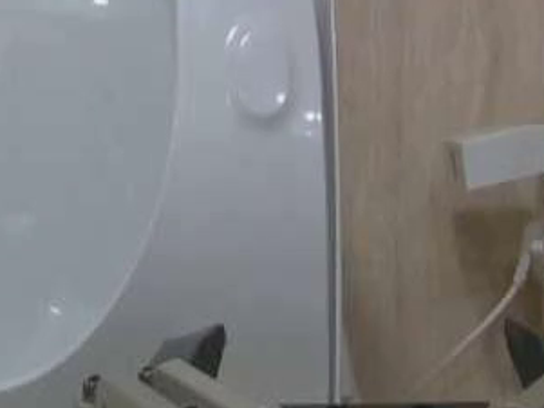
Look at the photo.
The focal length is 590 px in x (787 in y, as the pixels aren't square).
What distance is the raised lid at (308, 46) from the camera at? Around 12.3 inches
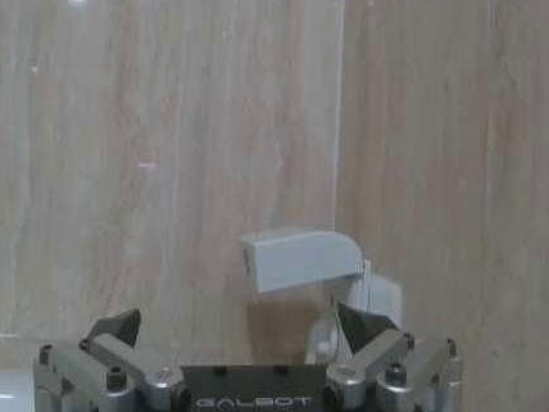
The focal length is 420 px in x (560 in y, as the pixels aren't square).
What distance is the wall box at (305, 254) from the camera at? Around 15.5 inches
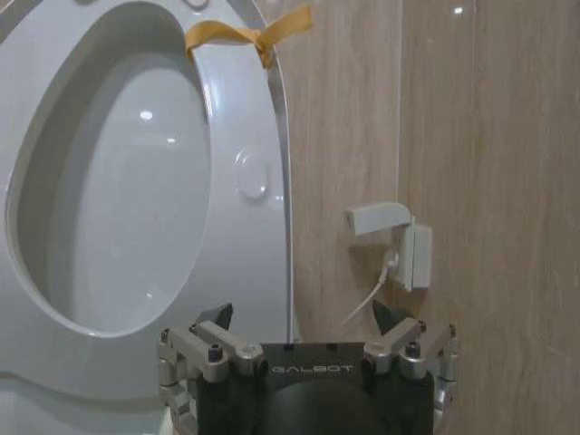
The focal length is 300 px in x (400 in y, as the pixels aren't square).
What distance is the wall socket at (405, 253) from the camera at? Around 21.6 inches
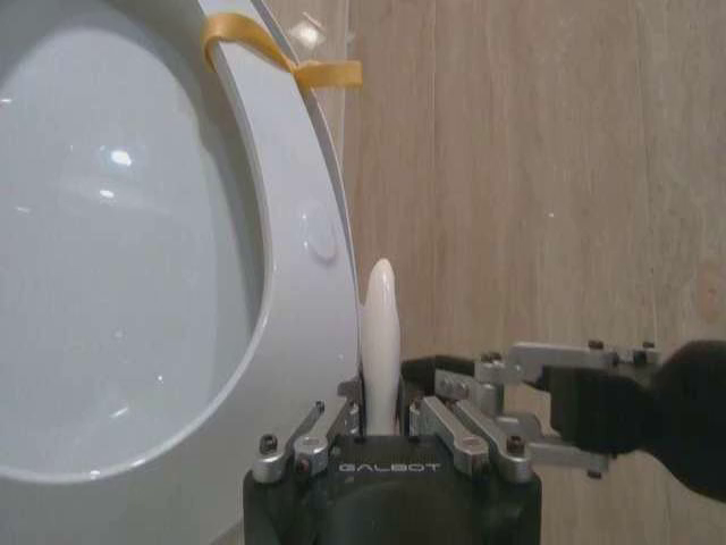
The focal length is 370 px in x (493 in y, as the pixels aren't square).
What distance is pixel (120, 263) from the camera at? Around 10.2 inches
